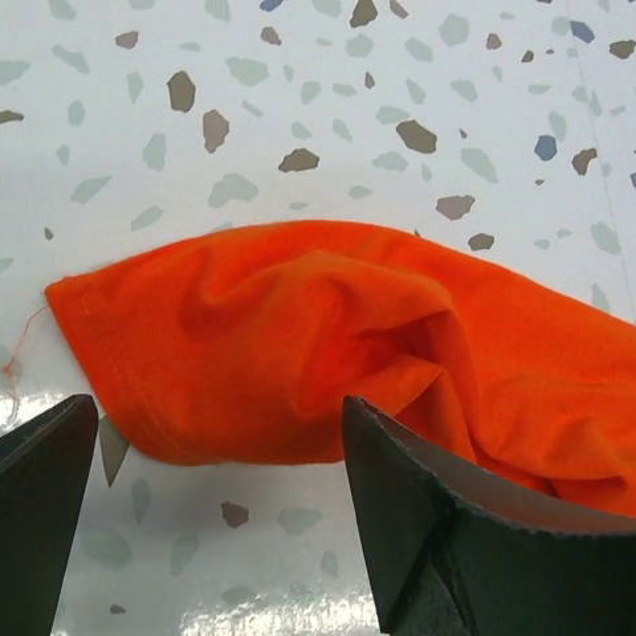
**Question:** Under 0.06 m from my fingertips to the orange tee?
**Answer:** yes

